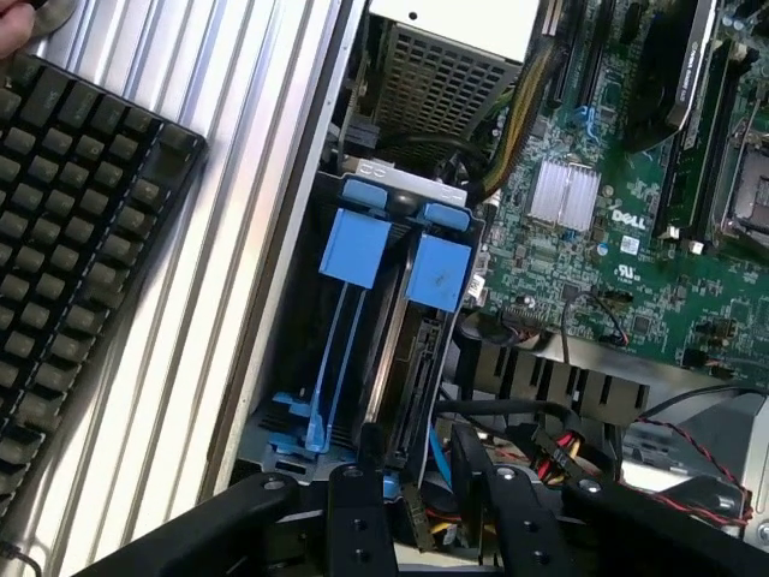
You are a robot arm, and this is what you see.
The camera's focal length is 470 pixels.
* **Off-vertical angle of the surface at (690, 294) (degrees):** 84°
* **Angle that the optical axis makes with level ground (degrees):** 85°
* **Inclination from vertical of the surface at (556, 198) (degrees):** 87°
